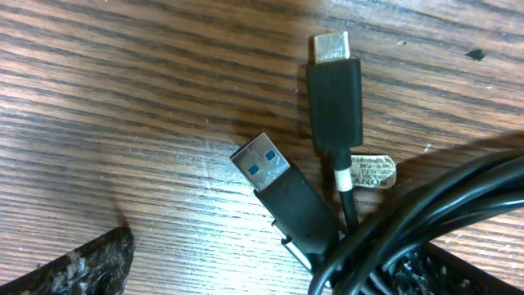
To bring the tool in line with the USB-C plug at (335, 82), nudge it right.
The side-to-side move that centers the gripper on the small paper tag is 3 cm right.
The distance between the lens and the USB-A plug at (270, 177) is 8 cm.
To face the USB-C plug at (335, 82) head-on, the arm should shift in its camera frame up.
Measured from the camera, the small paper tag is 8 cm away.
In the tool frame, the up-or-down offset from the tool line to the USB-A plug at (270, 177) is 3 cm up.
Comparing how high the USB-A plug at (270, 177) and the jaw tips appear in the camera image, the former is higher.
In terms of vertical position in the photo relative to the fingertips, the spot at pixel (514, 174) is further up.
